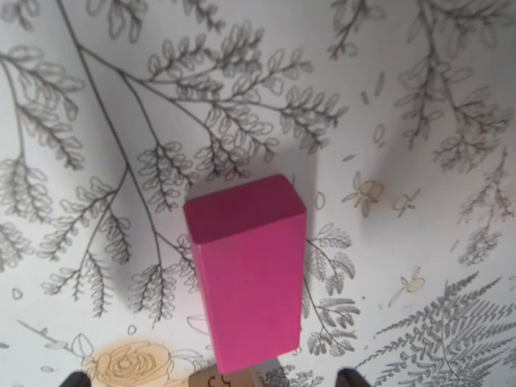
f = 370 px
Measured side to side, is the pink block larger than 1 cm? Write 1 for yes and 0 for no. Answer: 1
How far does the camera sit from the pink block, in centimeters? Tell me briefly. Answer: 8.7 cm from the camera.
